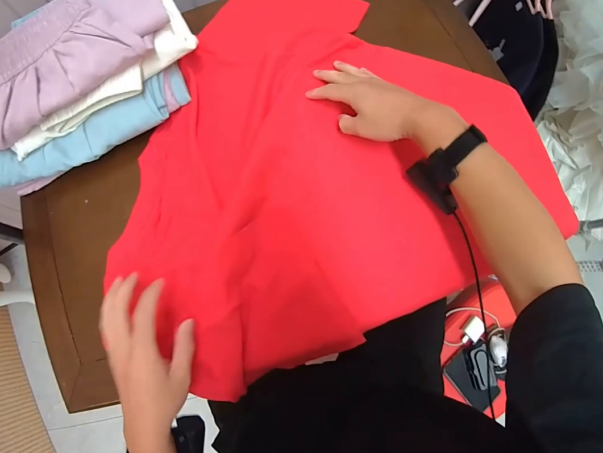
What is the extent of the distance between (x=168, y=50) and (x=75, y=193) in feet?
0.742

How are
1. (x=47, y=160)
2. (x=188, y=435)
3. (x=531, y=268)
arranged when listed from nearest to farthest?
(x=531, y=268), (x=188, y=435), (x=47, y=160)

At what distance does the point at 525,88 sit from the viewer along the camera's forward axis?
562 mm

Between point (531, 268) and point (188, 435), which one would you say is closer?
point (531, 268)

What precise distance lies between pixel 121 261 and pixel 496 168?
1.373 ft

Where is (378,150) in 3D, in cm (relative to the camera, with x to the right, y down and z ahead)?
(9.3, -9.2, 41.5)

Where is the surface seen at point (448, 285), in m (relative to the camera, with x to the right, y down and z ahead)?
(0.179, 0.070, 0.396)

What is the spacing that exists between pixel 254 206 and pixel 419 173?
18.7cm

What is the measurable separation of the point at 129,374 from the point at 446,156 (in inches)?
14.18

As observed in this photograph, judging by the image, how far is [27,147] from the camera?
13.44 inches

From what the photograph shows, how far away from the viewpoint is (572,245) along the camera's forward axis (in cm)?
114.9

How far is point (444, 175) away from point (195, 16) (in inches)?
16.08

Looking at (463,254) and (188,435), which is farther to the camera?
(463,254)

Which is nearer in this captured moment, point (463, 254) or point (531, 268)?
point (531, 268)

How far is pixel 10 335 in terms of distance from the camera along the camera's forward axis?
105.3cm

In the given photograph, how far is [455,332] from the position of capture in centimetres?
65.6

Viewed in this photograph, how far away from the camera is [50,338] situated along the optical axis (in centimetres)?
37.0

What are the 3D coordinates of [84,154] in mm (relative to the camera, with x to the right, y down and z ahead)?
(-273, -94, 377)

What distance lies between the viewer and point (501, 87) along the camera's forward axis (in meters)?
0.437

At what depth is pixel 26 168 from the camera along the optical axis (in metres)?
0.360

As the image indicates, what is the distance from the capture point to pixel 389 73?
43.9 cm

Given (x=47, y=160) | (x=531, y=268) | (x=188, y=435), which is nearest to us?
(x=531, y=268)

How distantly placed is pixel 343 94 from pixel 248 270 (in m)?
0.223
